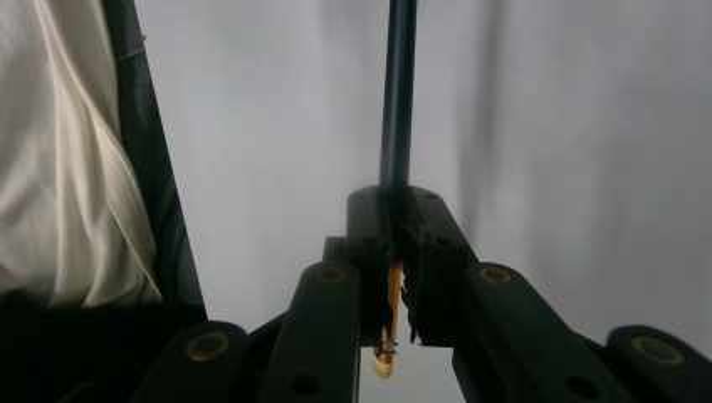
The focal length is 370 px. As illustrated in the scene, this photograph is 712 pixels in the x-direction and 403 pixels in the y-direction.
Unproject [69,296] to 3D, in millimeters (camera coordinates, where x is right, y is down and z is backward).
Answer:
(-206, 68, -262)

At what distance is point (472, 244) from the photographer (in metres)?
0.168

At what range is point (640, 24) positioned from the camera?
5.23 inches

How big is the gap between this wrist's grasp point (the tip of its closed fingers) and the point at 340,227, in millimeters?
75

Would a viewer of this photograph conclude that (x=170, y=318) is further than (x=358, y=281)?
Yes

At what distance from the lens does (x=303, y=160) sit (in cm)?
18.3

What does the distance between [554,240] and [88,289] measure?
0.304 metres

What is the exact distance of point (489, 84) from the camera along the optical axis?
0.151 m

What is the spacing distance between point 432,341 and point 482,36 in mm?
126

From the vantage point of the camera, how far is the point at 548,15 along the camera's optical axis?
140mm

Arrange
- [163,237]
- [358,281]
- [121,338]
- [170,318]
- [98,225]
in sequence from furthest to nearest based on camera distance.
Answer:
[170,318] > [121,338] > [163,237] > [98,225] > [358,281]

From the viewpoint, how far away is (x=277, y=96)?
0.180 m

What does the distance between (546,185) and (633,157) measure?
1.29 inches

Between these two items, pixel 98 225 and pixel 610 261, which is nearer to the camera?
pixel 610 261

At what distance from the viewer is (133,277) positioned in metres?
0.277

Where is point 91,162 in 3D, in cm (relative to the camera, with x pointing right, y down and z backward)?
(-15.8, -2.4, -21.7)

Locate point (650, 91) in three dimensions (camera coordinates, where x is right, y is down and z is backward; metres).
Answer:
(0.112, -0.042, -0.136)

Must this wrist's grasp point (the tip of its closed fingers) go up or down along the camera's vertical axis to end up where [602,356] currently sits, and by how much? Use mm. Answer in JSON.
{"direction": "down", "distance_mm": 17}

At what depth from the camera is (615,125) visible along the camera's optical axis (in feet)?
0.465

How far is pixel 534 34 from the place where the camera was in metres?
0.143

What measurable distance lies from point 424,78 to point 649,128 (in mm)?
89

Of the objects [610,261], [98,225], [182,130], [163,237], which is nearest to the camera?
[610,261]

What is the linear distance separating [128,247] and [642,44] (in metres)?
0.306

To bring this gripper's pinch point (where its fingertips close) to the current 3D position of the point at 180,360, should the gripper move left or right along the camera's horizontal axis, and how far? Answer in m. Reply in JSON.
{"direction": "left", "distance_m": 0.035}

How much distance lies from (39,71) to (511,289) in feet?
0.848

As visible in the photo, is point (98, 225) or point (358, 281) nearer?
point (358, 281)

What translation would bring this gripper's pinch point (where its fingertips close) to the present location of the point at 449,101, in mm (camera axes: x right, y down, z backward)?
(32, -52, -45)
